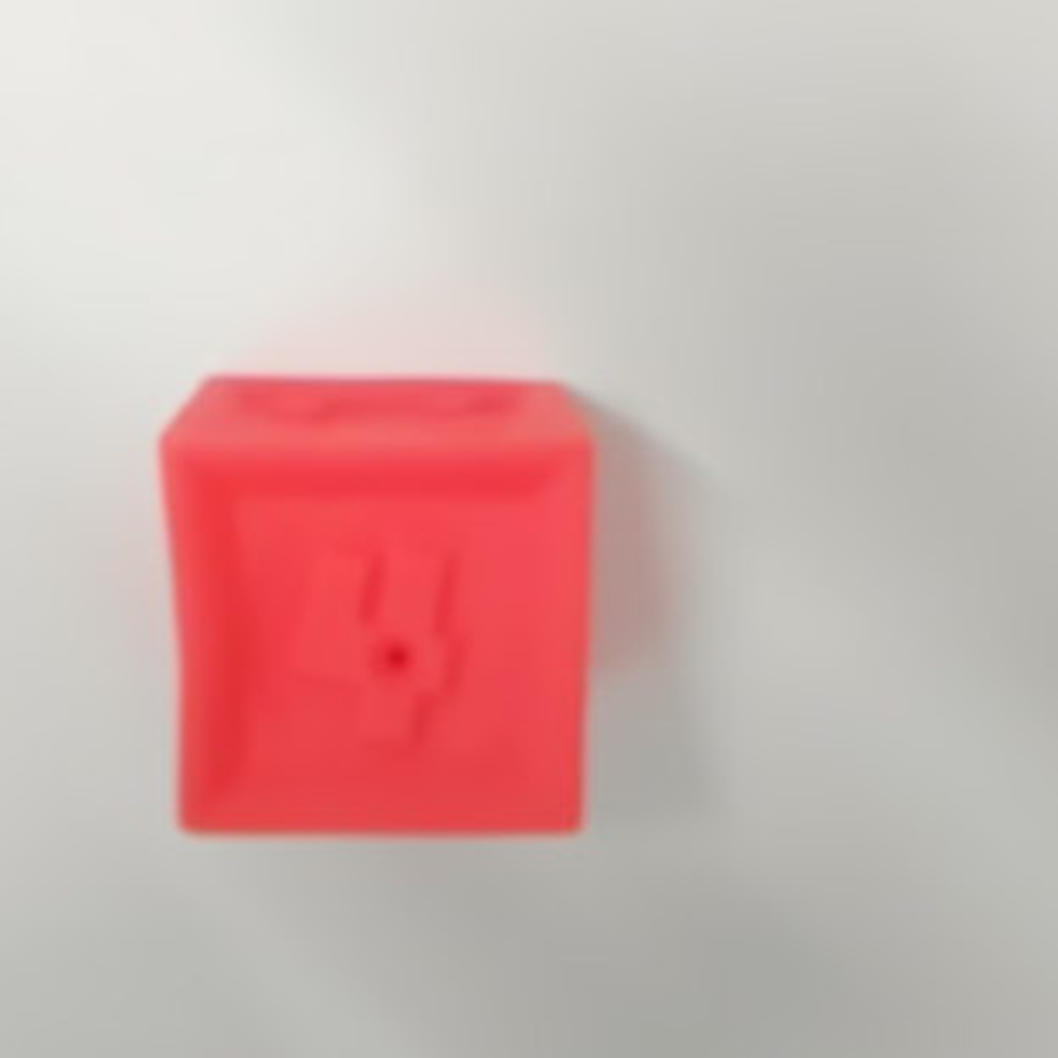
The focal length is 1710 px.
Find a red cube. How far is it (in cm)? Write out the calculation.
Location: (381, 537)
Edges: (179, 603), (589, 608)
Span in pixels = sqrt((589 - 179)^2 + (608 - 603)^2) = 410 px
Real span: about 5.3 cm
Depth = focal length * real span / span in pixels = 1710 * 5.3 / 410 = 22.1 cm
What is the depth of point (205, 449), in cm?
21.2
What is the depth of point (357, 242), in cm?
25.6
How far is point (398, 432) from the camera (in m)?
0.23
